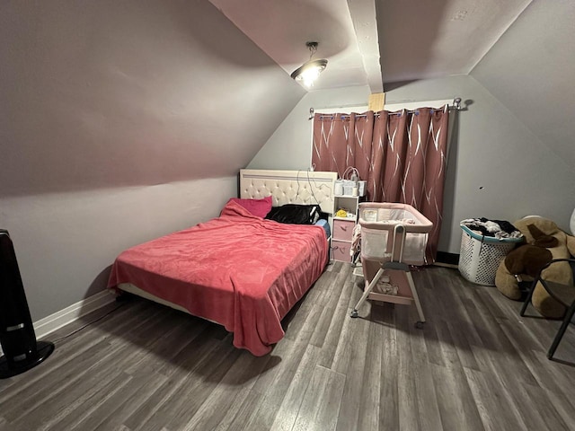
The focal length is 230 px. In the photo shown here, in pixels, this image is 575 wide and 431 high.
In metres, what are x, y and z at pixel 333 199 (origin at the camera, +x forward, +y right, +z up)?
(3.23, 0.65, 0.22)

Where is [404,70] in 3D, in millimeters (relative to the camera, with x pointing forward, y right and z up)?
(2641, 1345, 1665)

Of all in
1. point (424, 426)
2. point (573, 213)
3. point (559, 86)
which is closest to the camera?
point (424, 426)

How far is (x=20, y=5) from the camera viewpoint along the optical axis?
1.03m

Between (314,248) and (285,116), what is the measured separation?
7.31 feet

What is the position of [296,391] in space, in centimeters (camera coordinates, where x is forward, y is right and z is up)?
(141, 6, -108)

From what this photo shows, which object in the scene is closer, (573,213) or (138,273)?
(138,273)

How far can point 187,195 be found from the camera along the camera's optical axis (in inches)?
120

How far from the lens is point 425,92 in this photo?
2.91m

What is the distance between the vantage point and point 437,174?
2.90 meters

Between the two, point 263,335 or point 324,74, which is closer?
point 263,335

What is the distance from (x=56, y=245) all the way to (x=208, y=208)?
174 centimetres

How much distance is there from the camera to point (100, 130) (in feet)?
5.72

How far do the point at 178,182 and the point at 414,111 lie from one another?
3.11 metres

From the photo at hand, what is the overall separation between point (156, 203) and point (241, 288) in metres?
1.73

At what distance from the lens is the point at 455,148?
289 cm

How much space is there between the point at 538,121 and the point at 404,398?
2.97 metres

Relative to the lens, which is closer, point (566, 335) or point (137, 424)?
point (137, 424)

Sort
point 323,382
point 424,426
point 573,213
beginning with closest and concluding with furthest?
point 424,426 < point 323,382 < point 573,213

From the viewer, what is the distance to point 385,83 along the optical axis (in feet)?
10.00

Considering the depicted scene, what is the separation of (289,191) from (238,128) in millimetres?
1149

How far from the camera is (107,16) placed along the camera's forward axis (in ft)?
4.15

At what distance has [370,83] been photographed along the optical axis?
8.87ft
